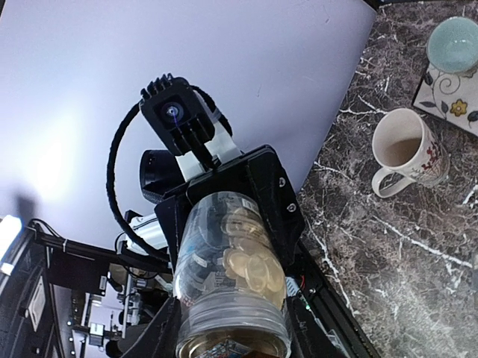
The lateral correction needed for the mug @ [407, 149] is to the right.
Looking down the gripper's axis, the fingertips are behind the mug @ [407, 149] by 27 cm.
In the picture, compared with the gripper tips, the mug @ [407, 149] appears higher.
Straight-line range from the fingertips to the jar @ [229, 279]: 2 cm.
